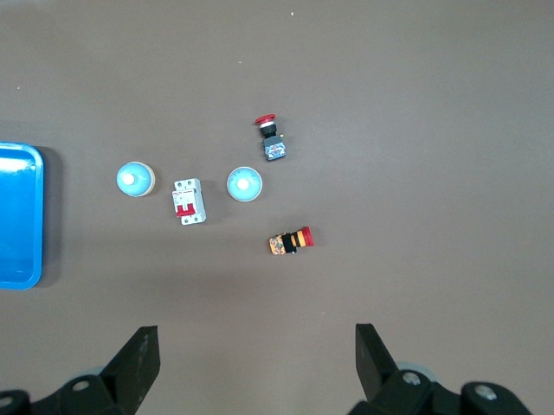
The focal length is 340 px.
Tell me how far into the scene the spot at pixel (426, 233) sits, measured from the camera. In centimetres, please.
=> 63.5 cm.
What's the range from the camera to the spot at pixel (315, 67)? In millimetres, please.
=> 609 mm.
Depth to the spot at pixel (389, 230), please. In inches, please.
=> 24.9 in.
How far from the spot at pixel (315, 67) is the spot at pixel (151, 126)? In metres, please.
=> 0.318 m.
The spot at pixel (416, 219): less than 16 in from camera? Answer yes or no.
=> No.
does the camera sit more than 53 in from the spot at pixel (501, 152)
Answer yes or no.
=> No.
